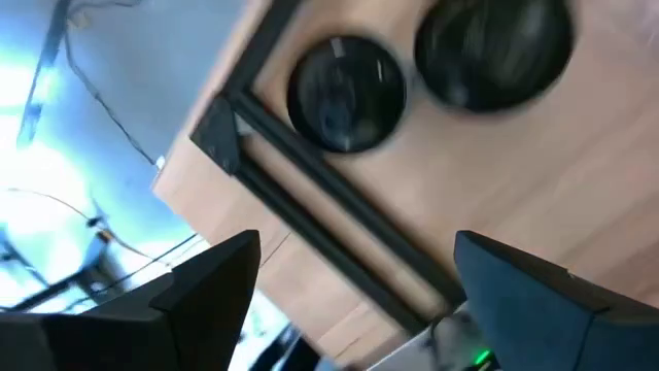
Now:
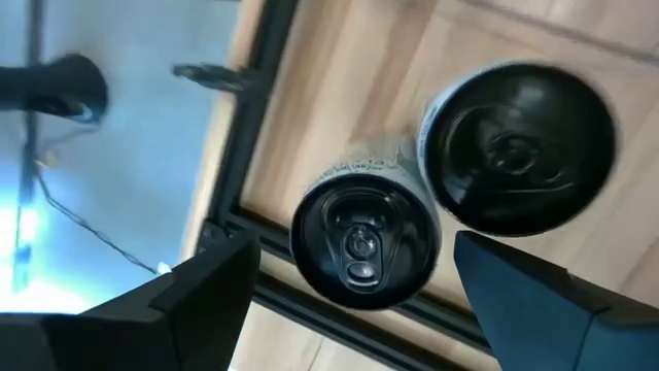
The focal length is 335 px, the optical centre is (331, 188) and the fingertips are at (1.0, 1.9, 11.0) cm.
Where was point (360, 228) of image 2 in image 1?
[349, 81]
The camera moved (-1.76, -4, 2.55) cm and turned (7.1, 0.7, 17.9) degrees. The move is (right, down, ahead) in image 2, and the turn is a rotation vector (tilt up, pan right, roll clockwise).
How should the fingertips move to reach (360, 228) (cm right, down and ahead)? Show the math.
Match in image 1: (349, 81)
Lens distortion: small
With the camera's turn undone = (349, 81) rotated by (-7.1, -0.7, -17.9) degrees = (318, 125)
Disparity in y = 125 - 228 = -103 px
Pixels from centre = 125 - 188 = -63 px
Depth = (focal length · move down - pixels from centre · move ahead) / disparity = (335 · (-4) - (-63) · 2.55) / (-103) = (-1340 - (-160.65)) / (-103) = -1179.35 / (-103) = 11.4 cm
Right of the camera = (x - centre x) · depth / focal length = (360 - 331) · 11.4 / 335 = 1.0 cm
Down from the camera = (y - centre y) · depth / focal length = (228 - 188) · 11.4 / 335 = 1.4 cm
From the fingertips = (right, down, depth) - fingertips = (1.0, 1.4, 11.4) - (1.0, 1.9, 11.0) = (0.0, -0.5, 0.4) cm
Between the fingers? maybe
